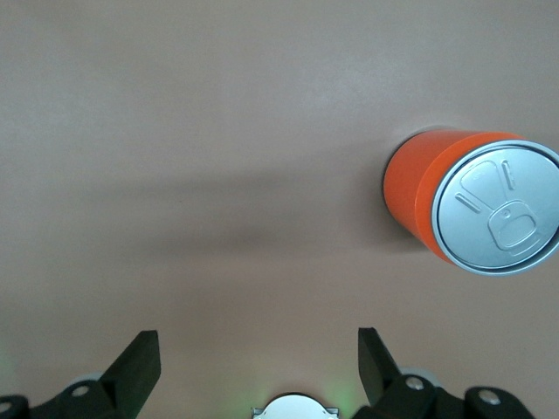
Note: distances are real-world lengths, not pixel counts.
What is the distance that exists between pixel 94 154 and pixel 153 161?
11.0 cm

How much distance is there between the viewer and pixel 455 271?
24.60 inches

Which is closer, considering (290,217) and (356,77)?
(356,77)

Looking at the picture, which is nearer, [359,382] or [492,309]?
[492,309]

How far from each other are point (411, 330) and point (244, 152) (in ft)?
1.542

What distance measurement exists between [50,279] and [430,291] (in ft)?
2.470

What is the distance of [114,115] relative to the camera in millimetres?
591

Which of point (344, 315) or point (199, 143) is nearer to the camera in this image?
point (199, 143)

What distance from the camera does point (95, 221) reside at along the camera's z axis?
64.3cm

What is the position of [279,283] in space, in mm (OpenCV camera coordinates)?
(-3, 139, 651)

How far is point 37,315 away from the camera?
0.704 m

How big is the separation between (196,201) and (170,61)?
242mm

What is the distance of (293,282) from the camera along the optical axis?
64.9 cm

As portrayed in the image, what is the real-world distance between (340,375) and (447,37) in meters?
0.654

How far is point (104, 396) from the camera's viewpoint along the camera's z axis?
0.338 ft

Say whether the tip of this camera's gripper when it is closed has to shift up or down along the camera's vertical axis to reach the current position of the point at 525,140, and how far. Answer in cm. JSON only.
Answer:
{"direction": "up", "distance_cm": 13.8}

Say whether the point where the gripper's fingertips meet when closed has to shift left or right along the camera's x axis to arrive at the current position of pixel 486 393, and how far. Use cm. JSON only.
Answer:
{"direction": "right", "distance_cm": 7.0}

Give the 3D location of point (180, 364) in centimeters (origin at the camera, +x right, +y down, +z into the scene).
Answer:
(-21.5, 32.6, 71.2)

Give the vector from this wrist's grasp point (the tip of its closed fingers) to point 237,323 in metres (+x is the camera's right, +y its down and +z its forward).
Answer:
(-0.079, 0.167, 0.515)

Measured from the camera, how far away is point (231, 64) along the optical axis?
0.559m

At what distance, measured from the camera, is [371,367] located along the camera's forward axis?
0.127 meters

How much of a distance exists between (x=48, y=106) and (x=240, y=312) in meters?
0.516

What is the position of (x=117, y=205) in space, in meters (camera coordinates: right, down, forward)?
(-0.309, -0.010, 0.632)

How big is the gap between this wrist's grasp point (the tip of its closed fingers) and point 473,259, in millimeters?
349

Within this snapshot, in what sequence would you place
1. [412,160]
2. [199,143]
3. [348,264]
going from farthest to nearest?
[348,264] > [199,143] > [412,160]

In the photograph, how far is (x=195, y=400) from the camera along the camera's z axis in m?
0.733

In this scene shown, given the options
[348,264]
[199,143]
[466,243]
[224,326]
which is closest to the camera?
[466,243]
